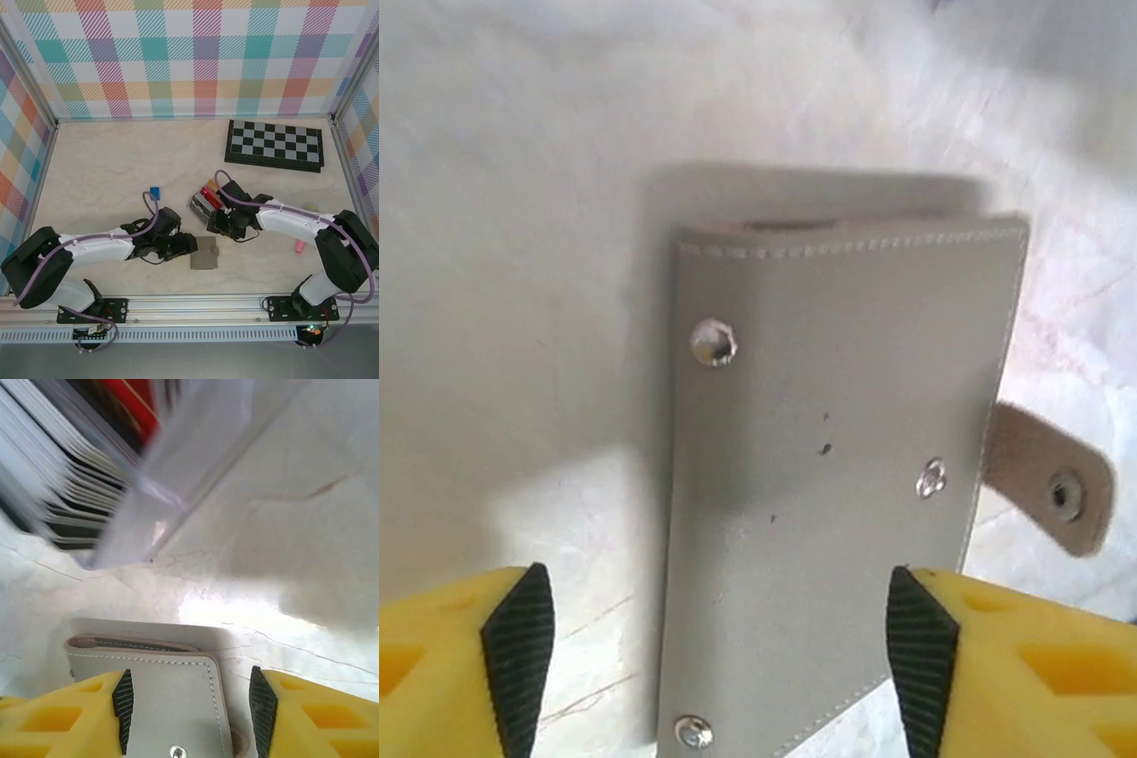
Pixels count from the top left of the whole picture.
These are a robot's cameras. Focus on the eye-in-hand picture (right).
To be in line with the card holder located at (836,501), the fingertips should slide 2.1 cm right.
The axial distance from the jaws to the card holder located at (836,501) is 2.7 cm.
